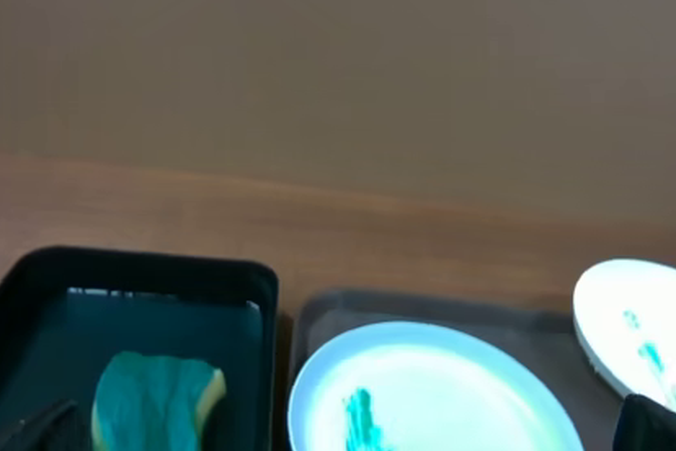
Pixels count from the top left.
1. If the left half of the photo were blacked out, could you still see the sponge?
no
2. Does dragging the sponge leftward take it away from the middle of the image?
yes
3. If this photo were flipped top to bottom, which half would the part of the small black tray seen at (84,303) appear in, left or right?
left
